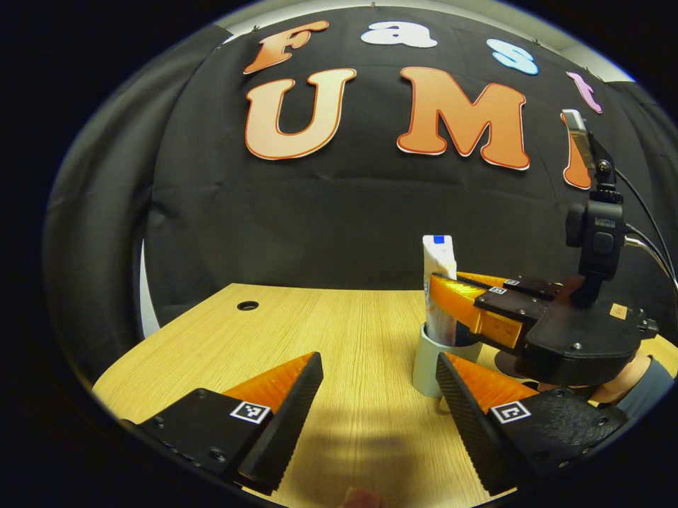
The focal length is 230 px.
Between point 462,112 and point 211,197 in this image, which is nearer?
point 462,112

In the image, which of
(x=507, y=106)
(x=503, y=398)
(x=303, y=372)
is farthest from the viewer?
(x=507, y=106)

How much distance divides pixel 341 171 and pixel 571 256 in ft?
2.740

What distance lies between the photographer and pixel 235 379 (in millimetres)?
277

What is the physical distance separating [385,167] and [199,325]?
620mm

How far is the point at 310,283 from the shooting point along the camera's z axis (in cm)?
64.6

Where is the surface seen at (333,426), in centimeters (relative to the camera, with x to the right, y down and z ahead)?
(-1.9, 23.2, 19.4)

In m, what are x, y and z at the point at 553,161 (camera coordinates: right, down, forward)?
(0.634, -0.340, 0.396)

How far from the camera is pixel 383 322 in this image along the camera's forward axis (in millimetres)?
455

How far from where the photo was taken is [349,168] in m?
0.524

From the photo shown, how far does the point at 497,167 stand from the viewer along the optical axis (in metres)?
0.453

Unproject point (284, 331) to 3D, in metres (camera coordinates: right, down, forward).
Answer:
(-0.116, 0.177, 0.430)

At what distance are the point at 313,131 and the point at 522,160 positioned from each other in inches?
22.91

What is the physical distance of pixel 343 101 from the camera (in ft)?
1.508

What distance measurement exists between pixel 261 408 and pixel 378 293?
0.557 metres

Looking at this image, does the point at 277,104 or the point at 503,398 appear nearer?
the point at 503,398

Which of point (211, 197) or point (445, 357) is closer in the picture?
point (445, 357)

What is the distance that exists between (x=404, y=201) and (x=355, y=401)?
49.6cm

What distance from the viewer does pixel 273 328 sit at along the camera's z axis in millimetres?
440

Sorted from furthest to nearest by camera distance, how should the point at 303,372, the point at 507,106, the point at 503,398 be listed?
1. the point at 507,106
2. the point at 303,372
3. the point at 503,398

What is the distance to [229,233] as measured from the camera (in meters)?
0.622

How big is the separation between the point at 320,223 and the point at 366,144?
0.839 ft

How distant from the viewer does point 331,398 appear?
0.248 m
